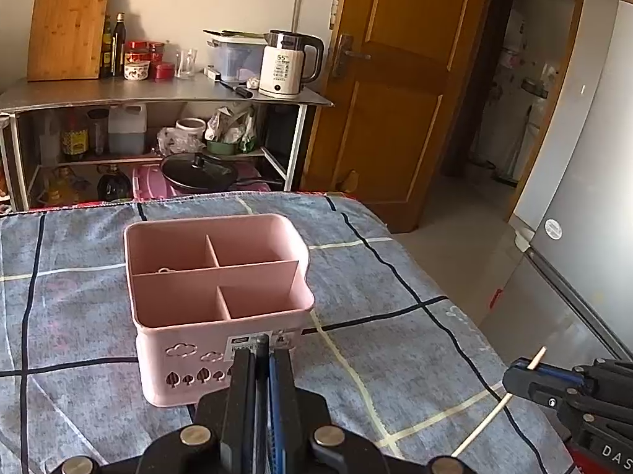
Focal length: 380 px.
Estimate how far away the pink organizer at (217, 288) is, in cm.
32.1
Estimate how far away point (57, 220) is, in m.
0.520
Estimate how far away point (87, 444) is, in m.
0.279
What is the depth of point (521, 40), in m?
2.491
